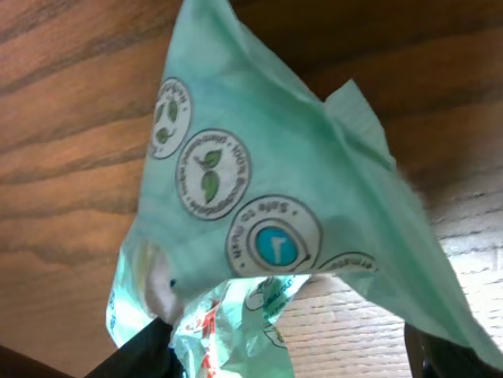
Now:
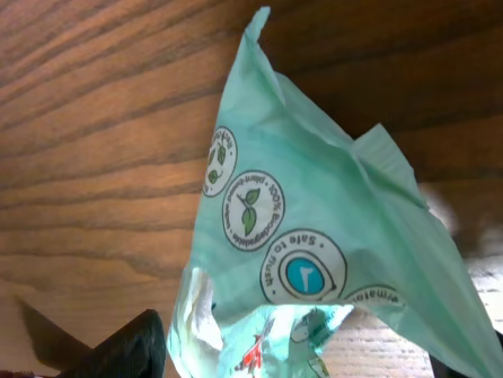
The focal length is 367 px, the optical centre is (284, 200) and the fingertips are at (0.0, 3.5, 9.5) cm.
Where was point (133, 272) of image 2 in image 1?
[41, 262]
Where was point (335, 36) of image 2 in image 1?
out of view
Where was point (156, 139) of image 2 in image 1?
[37, 115]
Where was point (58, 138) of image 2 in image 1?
out of view
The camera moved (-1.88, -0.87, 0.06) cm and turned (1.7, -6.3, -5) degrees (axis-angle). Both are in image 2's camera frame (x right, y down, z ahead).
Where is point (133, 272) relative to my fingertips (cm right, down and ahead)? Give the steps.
Same point in image 1: (41, 262)
Lens distortion: small
With the camera's turn undone = (41, 262) rotated by (-1.7, 6.3, 5) degrees = (90, 250)
Shift in x = 90 - 133 = -43 px
Pixels from centre = 90 - 284 = -194 px
Depth = (focal length * move right - pixels from centre * move ahead) / shift = (367 * (-1.88) - (-194) * 0.06) / (-43) = (-689.96 - (-11.64)) / (-43) = -678.32 / (-43) = 15.8 cm
Right of the camera = (x - centre x) * depth / focal length = (133 - 284) * 15.8 / 367 = -6.5 cm
Down from the camera = (y - centre y) * depth / focal length = (272 - 200) * 15.8 / 367 = 3.1 cm
From the fingertips = (right, down, depth) - fingertips = (-6.5, 3.1, 15.8) - (0.0, 3.5, 9.5) = (-6.5, -0.4, 6.3) cm
Between the fingers? no
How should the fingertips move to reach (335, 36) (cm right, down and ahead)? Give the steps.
Same point in image 1: out of view, so can't triangulate
Depth ≈ 8.5 cm
Right of the camera = (x - centre x) * depth / focal length = (335 - 284) * 8.5 / 367 = 1.2 cm
Down from the camera = (y - centre y) * depth / focal length = (36 - 200) * 8.5 / 367 = -3.8 cm
From the fingertips = (right, down, depth) - fingertips = (1.2, -3.8, 8.5) - (0.0, 3.5, 9.5) = (1.2, -7.3, -1.0) cm
Between the fingers? no
